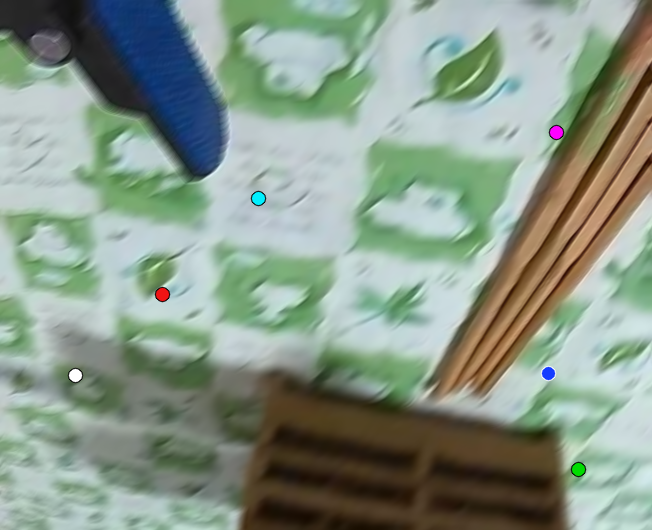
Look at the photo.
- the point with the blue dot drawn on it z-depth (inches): 8.9
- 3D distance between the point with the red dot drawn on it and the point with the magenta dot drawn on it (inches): 6.1
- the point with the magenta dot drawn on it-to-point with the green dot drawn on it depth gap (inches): 4.7
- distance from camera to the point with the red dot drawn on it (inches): 8.8
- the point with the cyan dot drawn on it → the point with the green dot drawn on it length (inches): 8.7
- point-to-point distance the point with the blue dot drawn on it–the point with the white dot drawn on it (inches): 9.0
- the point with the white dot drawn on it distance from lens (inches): 10.8
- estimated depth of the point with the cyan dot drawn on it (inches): 7.4
